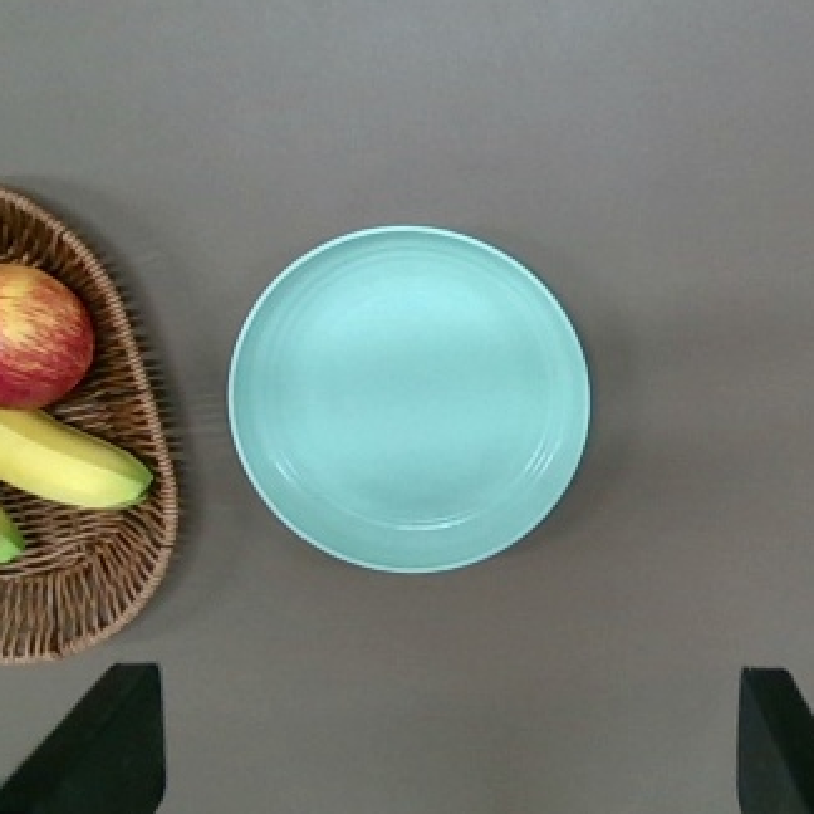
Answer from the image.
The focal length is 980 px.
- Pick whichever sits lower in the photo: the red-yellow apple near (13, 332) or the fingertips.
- the fingertips
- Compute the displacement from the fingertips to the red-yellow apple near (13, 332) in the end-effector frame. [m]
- left: 0.236 meters, then up: 0.028 meters, then forward: 0.314 meters
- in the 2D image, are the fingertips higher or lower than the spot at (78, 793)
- higher
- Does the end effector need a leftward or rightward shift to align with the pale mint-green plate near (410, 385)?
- left
